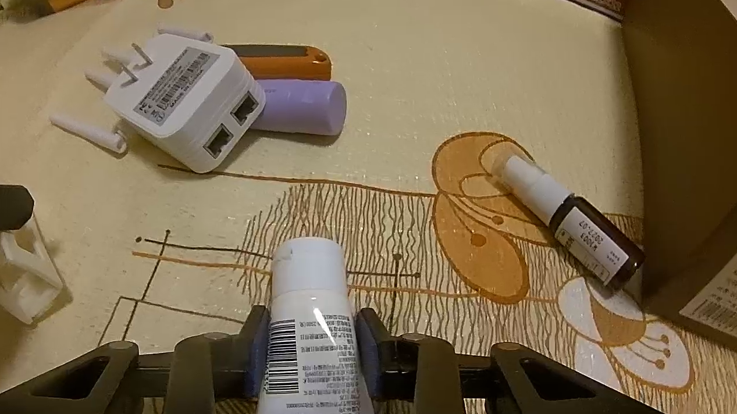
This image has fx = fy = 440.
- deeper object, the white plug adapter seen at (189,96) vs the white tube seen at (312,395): white plug adapter
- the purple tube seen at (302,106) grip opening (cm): 3
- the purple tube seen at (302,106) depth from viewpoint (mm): 217
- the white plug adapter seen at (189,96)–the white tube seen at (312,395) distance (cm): 15
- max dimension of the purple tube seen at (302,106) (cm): 4
